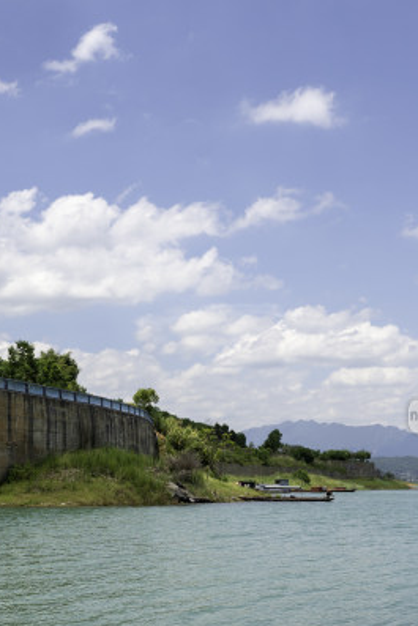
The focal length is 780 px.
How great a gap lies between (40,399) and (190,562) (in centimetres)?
3970

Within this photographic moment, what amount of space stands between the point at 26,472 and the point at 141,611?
149 ft

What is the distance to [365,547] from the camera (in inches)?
1377

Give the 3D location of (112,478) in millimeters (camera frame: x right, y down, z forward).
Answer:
(-8310, 14454, 66113)

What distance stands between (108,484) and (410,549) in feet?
117

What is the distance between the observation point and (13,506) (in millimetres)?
56671

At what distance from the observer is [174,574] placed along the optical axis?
2327 centimetres

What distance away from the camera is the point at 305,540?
39.6 meters

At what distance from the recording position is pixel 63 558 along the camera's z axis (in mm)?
26335

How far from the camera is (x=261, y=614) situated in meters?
16.9

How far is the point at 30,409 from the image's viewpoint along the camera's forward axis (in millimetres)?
62579

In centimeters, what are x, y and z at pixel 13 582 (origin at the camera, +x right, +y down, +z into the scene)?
(-536, 742, 2069)

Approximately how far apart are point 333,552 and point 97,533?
11.9 m

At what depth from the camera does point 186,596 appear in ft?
62.7

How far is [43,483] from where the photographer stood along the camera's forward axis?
195ft

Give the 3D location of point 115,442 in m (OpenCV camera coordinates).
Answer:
(-9.26, 13.09, 76.75)

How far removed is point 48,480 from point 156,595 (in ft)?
141
